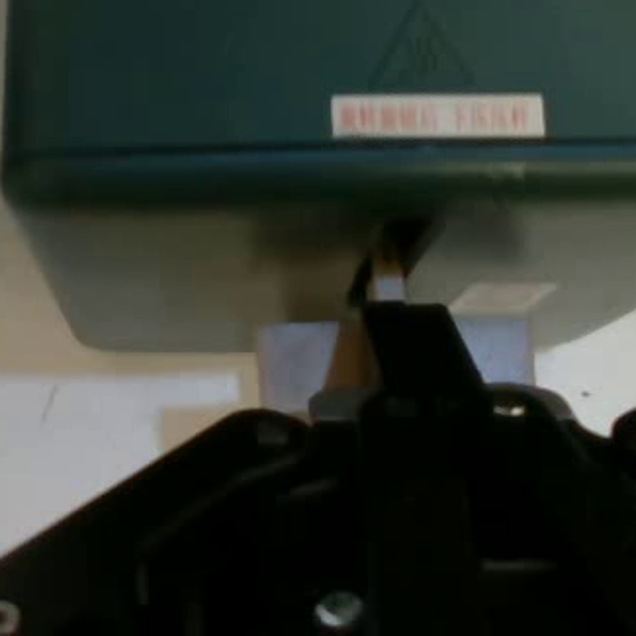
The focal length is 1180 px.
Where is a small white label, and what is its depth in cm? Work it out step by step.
Location: (359, 116)
Opposite edges: (331, 116), (545, 116)
Span in pixels = 545 - 331 = 214 px
Actual span ≈ 3.1 cm
Distance from the camera = focal length · actual span / span in pixels = 1180 · 3.1 / 214 = 17.1 cm
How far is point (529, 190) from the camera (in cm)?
17.4
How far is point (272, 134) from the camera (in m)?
0.173
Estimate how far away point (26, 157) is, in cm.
17.6
